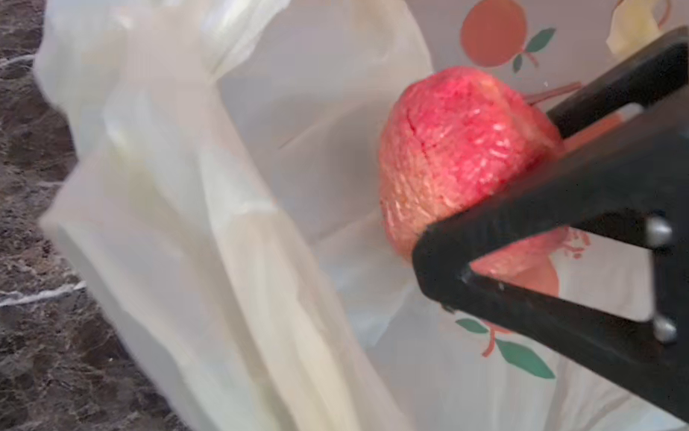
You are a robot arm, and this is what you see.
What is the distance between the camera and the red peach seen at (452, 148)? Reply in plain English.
About 12.2cm from the camera.
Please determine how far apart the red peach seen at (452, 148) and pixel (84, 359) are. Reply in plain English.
About 25.7cm apart.
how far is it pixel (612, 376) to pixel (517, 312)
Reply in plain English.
Somewhere around 2.6cm.
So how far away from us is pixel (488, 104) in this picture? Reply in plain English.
Around 12.3cm.
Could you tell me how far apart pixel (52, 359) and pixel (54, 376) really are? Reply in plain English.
Straight line: 0.9cm.
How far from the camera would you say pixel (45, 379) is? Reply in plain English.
It's roughly 30.0cm from the lens.
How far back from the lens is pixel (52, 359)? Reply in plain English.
The camera is 30.6cm from pixel (52, 359).
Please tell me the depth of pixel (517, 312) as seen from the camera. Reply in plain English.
Around 11.2cm.
